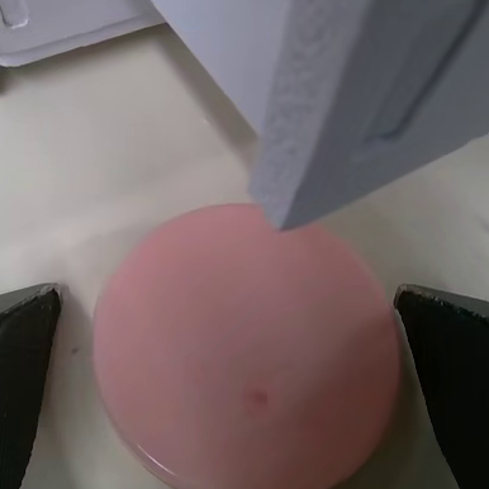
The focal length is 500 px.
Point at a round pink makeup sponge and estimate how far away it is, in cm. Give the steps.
Pixel: (248, 343)
Opposite edges: (95, 314), (394, 398)
Span in pixels = sqrt((394 - 95)**2 + (398 - 314)**2) = 311 px
Real span ~ 5.1 cm
Distance from the camera = focal length * real span / span in pixels = 500 * 5.1 / 311 = 8.2 cm
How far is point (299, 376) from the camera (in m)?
0.08
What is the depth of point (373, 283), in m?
0.09
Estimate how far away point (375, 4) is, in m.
0.04
